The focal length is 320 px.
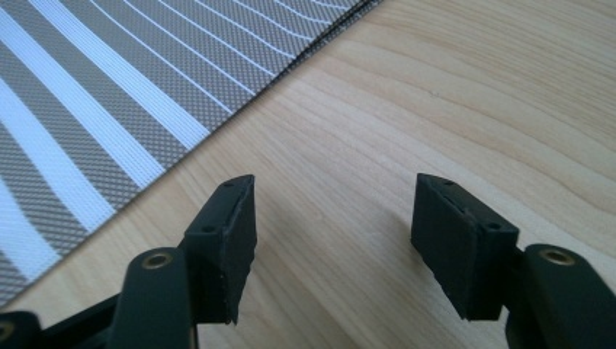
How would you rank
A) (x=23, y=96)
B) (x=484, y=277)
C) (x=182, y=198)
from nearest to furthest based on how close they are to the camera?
(x=484, y=277) → (x=182, y=198) → (x=23, y=96)

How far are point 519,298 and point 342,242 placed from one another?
6.1cm

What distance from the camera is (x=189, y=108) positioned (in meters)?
0.143

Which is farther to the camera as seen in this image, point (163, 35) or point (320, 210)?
point (163, 35)

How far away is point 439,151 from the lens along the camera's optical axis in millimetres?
130

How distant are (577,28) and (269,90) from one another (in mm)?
157

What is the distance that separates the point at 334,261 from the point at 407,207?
0.114 feet

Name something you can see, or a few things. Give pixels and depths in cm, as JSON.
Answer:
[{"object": "mat", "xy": [109, 109], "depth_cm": 14.4}]

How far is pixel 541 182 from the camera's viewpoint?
0.400 feet

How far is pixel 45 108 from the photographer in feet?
0.479

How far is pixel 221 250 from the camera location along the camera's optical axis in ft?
0.213

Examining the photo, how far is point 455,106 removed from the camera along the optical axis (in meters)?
0.140

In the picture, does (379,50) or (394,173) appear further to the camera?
(379,50)

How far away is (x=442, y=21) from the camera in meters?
0.165

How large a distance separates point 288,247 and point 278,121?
0.057 metres

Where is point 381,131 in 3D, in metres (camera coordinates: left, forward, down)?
(-0.032, 0.136, -0.018)

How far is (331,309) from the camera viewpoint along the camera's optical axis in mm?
105

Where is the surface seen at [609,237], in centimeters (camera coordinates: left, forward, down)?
(-10.7, 11.1, 2.3)
